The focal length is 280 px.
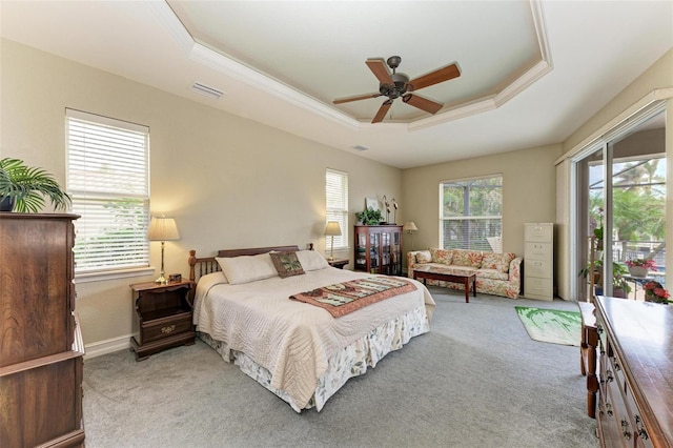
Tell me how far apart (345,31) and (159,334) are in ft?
11.2

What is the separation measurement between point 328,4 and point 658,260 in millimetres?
3577

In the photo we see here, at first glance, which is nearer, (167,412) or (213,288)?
(167,412)

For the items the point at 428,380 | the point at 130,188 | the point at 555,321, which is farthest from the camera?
the point at 555,321

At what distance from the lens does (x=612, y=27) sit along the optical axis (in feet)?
6.74

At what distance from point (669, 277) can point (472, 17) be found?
2.63 metres

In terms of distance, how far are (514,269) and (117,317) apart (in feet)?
19.4

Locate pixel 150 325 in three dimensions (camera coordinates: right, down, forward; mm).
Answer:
(-1845, 1009, 2746)

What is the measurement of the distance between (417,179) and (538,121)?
3.15 meters

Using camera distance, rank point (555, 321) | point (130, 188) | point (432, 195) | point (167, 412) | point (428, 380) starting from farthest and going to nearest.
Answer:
point (432, 195), point (555, 321), point (130, 188), point (428, 380), point (167, 412)

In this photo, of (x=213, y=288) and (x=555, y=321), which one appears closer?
(x=213, y=288)

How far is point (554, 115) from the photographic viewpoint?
376 cm

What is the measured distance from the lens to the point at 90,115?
272 cm

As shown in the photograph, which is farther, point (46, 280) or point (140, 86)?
point (140, 86)

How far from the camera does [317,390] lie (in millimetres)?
1955

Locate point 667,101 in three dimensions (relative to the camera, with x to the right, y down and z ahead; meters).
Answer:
(2.74, -1.01, 2.29)

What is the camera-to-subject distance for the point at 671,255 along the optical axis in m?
2.21

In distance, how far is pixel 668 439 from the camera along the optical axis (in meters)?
0.59

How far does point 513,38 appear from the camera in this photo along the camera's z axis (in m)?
2.49

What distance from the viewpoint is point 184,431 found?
1788mm

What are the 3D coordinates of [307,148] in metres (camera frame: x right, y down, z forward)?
(-0.51, -1.32, 4.86)

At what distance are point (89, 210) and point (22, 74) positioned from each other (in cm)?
125

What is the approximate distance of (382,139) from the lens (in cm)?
493
